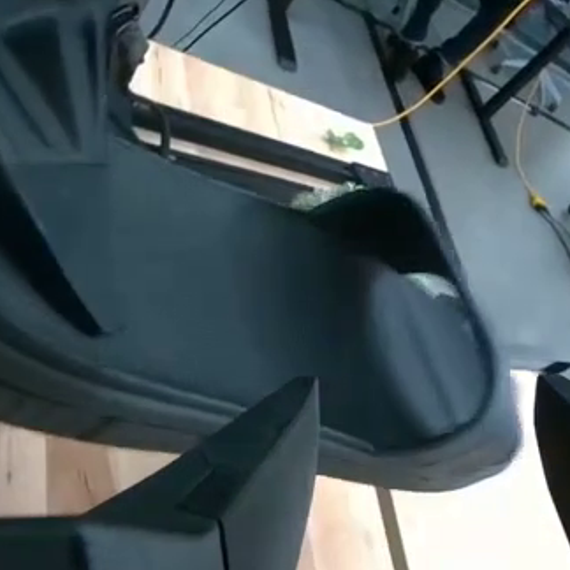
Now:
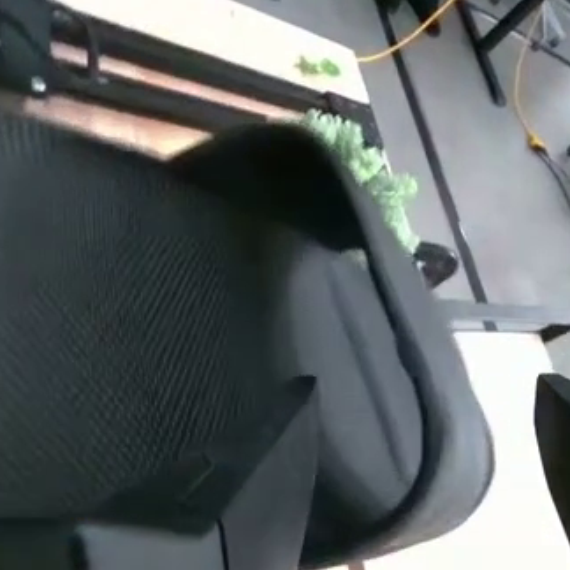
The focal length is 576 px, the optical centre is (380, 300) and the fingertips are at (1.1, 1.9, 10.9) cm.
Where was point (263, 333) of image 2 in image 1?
[358, 335]
